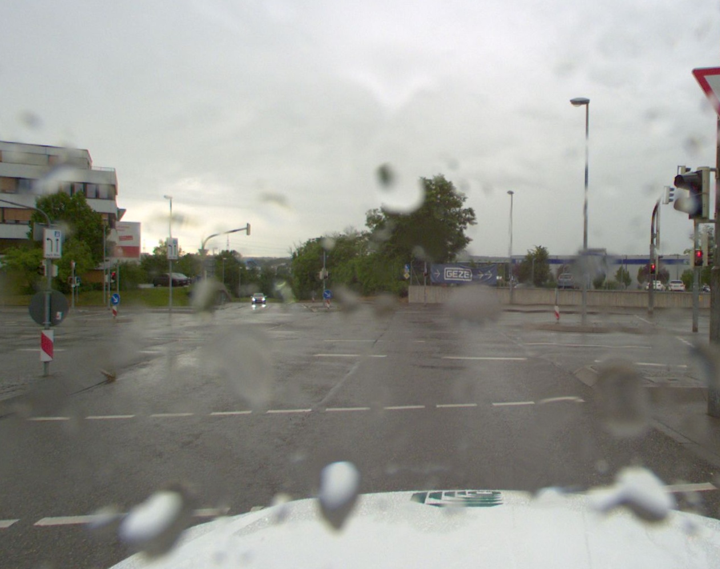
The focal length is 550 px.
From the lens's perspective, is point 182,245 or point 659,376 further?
point 182,245

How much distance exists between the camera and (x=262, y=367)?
1096cm

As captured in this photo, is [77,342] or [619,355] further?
[619,355]

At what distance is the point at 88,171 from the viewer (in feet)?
219

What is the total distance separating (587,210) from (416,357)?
1076cm

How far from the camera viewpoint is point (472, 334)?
1672 centimetres

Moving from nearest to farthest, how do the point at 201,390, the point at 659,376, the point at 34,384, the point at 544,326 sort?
the point at 659,376, the point at 201,390, the point at 34,384, the point at 544,326

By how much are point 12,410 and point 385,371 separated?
524 centimetres

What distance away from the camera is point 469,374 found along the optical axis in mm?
9074

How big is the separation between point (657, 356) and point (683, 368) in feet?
5.38

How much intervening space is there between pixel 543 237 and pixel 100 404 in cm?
1536

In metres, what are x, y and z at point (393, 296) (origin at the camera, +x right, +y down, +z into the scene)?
(3.79, 1.23, 56.84)

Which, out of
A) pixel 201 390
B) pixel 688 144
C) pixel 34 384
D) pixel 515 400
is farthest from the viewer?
pixel 34 384

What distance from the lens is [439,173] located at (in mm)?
49088

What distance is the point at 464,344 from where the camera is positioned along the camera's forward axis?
13918 millimetres

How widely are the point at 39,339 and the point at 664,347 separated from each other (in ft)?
41.5

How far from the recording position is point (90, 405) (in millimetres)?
8132

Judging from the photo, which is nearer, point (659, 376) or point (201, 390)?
point (659, 376)

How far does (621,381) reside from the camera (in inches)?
284

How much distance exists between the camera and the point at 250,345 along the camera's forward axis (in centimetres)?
1564

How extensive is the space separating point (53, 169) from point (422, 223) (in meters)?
40.7

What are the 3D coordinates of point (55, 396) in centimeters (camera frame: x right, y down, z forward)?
(-470, 175, 973)

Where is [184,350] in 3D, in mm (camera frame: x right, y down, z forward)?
(-4356, 1671, 15224)
